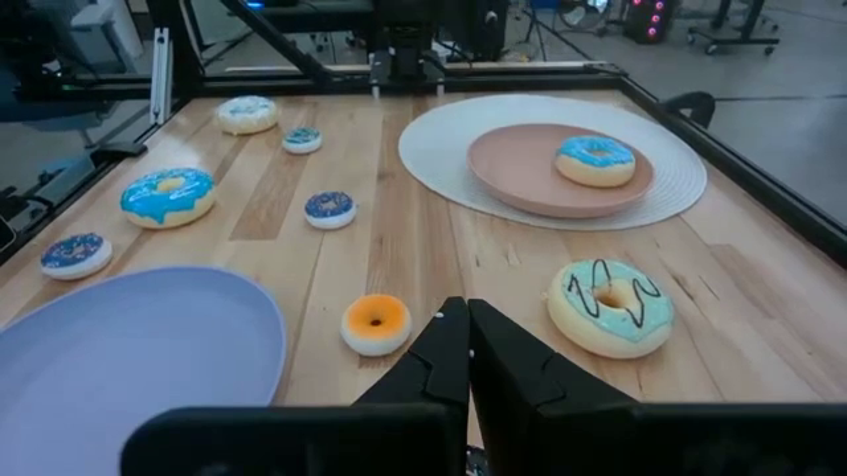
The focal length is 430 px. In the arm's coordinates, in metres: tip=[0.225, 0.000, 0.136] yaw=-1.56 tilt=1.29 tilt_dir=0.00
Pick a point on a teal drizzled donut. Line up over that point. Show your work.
Teal drizzled donut: at (609, 303)
Going straight down, the gripper lands: below the picture
Error right in the picture ≈ 0.126 m
Error up in the picture ≈ 0.142 m
Picture right, in the arm's axes = (cos(yaw), sin(yaw)) = (cos(-1.56), sin(-1.56)) = (0.011, -1.000)
Picture up, in the arm's axes = (-sin(yaw), cos(yaw)) = (1.000, 0.011)
Move = error right * picture right + error up * picture up = 0.126 * (0.011, -1.000) + 0.142 * (1.000, 0.011) = (0.143, -0.124) m
Target = tip + move = (0.225, 0.000) + (0.143, -0.124) = (0.368, -0.124) m
Distance to move = sqrt(0.143^2 + (-0.124)^2) = 0.189 m
Lined up before moving (within 0.02 m)? 0.189 >= 0.02, so no
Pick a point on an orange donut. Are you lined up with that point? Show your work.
Orange donut: at (375, 321)
Going straight down, the gripper lands: below the picture
Error right in the picture ≈ -0.040 m
Error up in the picture ≈ 0.131 m
Picture right, in the arm's axes = (cos(yaw), sin(yaw)) = (cos(-1.56), sin(-1.56)) = (0.011, -1.000)
Picture up, in the arm's axes = (-sin(yaw), cos(yaw)) = (1.000, 0.011)
Move = error right * picture right + error up * picture up = -0.040 * (0.011, -1.000) + 0.131 * (1.000, 0.011) = (0.131, 0.041) m
Target = tip + move = (0.225, 0.000) + (0.131, 0.041) = (0.356, 0.041) m
Distance to move = sqrt(0.131^2 + 0.041^2) = 0.137 m
Lined up (within 0.02 m)? 0.137 >= 0.02, so no
